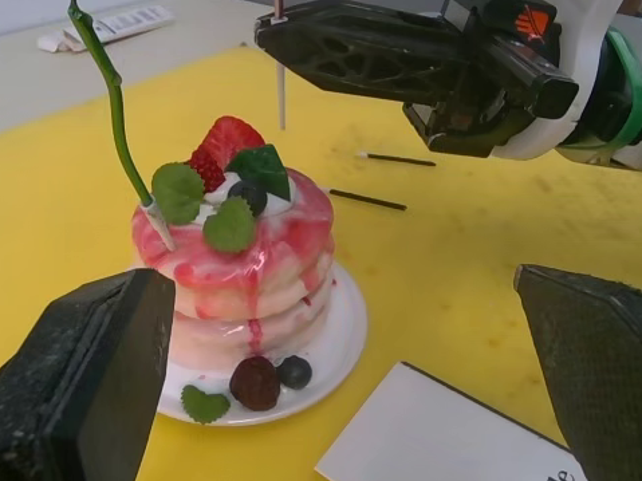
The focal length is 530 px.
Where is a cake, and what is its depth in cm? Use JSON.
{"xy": [237, 249], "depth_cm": 19.0}
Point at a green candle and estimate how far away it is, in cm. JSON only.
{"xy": [115, 94], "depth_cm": 15.1}
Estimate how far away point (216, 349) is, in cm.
20.9
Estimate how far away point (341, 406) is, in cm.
22.4
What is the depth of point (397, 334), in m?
0.259
